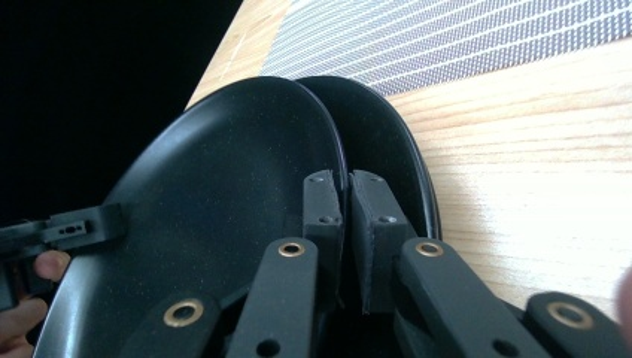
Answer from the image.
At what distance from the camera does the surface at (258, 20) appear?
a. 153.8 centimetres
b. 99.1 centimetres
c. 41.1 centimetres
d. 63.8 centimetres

c. 41.1 centimetres

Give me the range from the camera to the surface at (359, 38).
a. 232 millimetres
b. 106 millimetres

a. 232 millimetres

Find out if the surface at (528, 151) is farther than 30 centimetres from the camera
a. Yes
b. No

b. No

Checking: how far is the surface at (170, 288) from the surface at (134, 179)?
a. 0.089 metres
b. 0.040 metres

a. 0.089 metres

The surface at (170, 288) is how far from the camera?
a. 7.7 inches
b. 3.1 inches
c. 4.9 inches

a. 7.7 inches

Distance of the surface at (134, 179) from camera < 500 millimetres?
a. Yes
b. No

a. Yes

